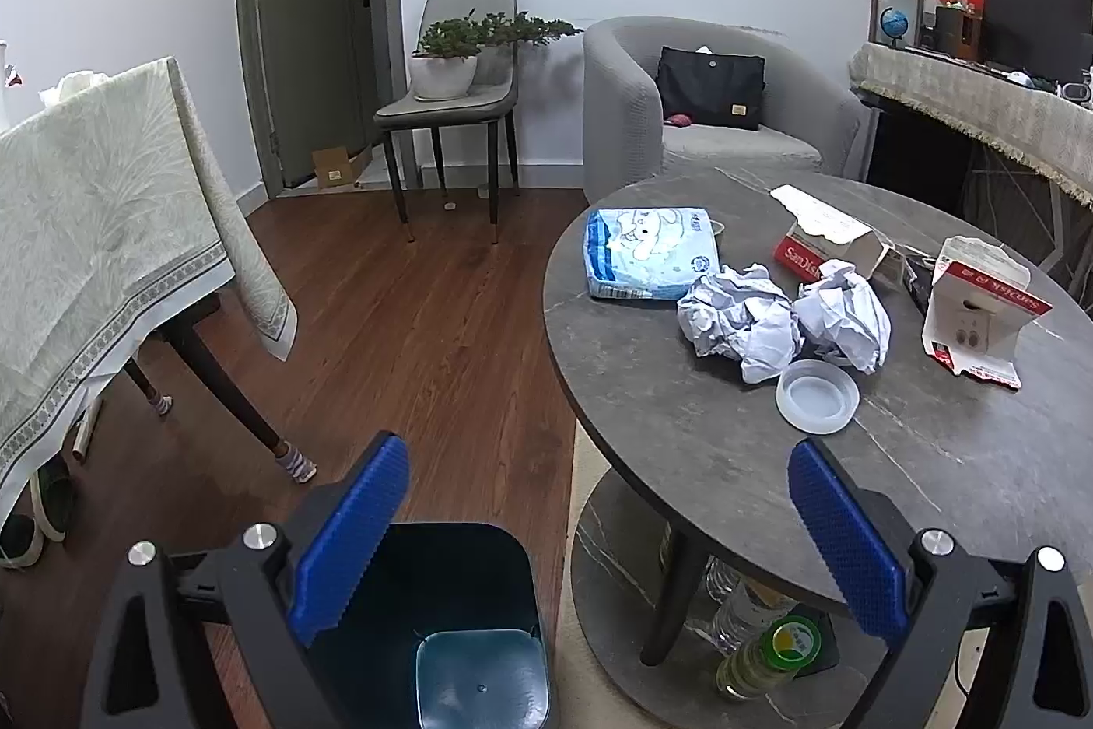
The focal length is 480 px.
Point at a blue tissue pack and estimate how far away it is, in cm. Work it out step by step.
Pixel: (649, 252)
Endpoints: (583, 256), (718, 254)
Span in pixels = sqrt((718 - 583)^2 + (256 - 254)^2) = 135 px
True span ≈ 7.8 cm
Depth = focal length * true span / span in pixels = 480 * 7.8 / 135 = 27.7 cm
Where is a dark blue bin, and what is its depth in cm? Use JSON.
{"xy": [445, 645], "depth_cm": 49.7}
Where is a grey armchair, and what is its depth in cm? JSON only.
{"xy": [808, 99], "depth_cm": 116.7}
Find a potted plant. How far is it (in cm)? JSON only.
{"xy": [451, 61], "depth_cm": 124.8}
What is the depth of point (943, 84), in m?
0.976
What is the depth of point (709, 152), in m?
1.078
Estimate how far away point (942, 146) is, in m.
1.318
